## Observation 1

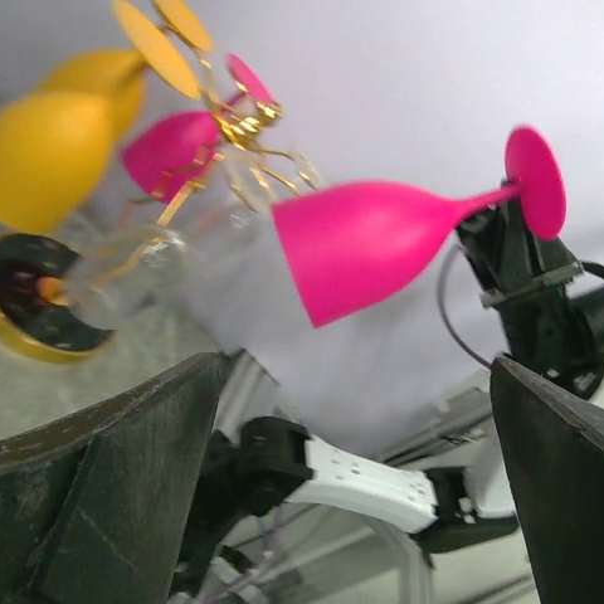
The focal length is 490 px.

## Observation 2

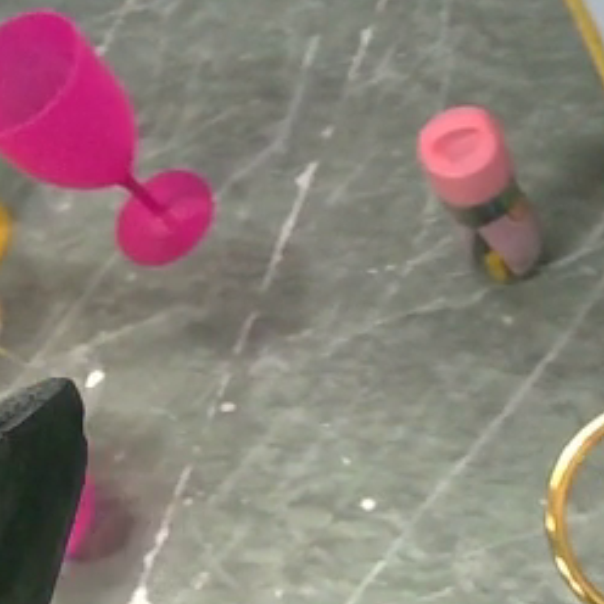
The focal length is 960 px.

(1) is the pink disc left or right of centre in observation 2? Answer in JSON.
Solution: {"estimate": "left"}
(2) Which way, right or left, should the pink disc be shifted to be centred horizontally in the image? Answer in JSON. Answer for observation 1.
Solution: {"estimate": "left"}
